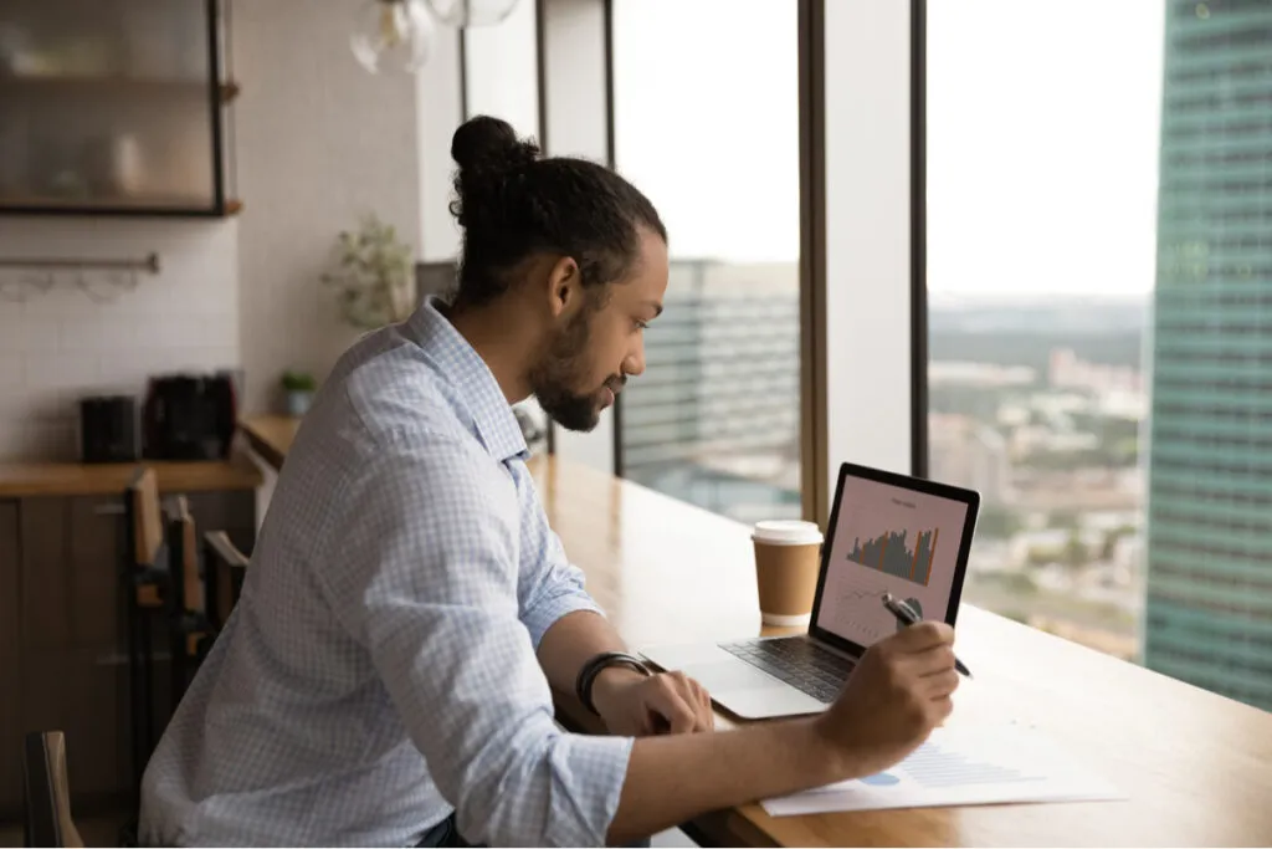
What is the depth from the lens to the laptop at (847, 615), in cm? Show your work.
Edges: (723, 714), (959, 487)
True span across the line of sight ≈ 38.0 cm
Apparent span = √((959 − 723)² + (714 − 487)²) = 327 px
Focal length ≈ 1310 px
Depth = focal length × true span ÷ apparent span = 1310 × 38.0 ÷ 327 = 152.2 cm
